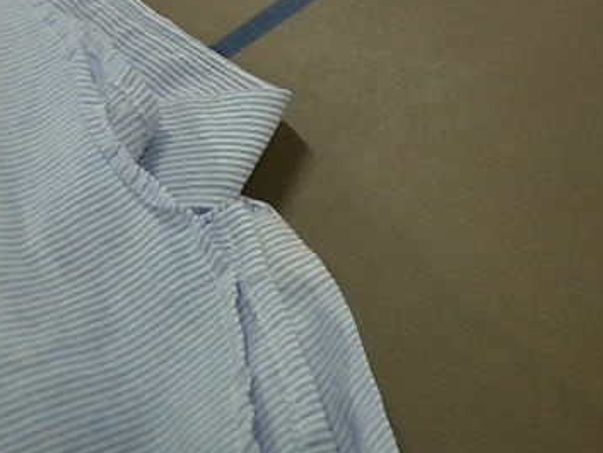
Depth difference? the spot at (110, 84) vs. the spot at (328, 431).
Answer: 6.7cm
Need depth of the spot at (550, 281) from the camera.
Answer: 22.4cm
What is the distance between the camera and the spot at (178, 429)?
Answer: 22.3cm
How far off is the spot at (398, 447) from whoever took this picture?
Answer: 21.6cm
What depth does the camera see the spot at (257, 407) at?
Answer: 22.2cm
